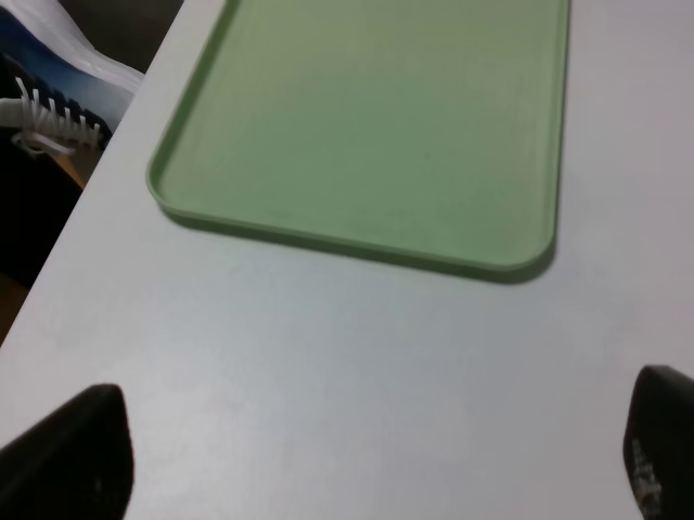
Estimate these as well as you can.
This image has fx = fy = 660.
The front-to-back separation from the spot at pixel (472, 75) back to the shoe at (48, 93) is 20cm.
The depth of the spot at pixel (150, 459) is 34cm.
Measured from the camera, the spot at pixel (440, 428) is 35cm away.
Of the spot at pixel (168, 329) and the spot at pixel (54, 23), the one sitting further away is the spot at pixel (54, 23).
The spot at pixel (260, 217) appears at a camera distance of 41cm.
The camera sees the spot at pixel (331, 325) at a depth of 38cm.
Measured in 3D, the distance from the spot at pixel (440, 428) to the shoe at (48, 93) is 55cm.
